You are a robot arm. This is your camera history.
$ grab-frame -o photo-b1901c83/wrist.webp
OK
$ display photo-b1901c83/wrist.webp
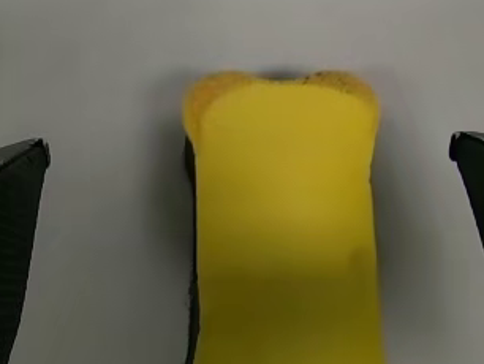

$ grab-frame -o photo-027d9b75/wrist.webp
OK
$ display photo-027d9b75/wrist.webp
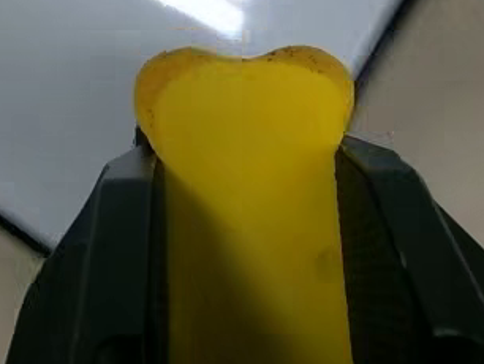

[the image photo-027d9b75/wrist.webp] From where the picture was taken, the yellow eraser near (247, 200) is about 9.1 cm away.
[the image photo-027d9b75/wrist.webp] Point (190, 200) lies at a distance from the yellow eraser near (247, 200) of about 0.8 cm.
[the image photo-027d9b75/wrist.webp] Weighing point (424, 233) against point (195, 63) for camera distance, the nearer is point (424, 233).
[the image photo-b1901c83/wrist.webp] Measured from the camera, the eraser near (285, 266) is 11.3 cm away.
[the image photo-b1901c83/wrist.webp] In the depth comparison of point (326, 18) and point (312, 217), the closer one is point (312, 217).
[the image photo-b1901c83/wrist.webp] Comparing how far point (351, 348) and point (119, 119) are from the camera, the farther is point (119, 119).
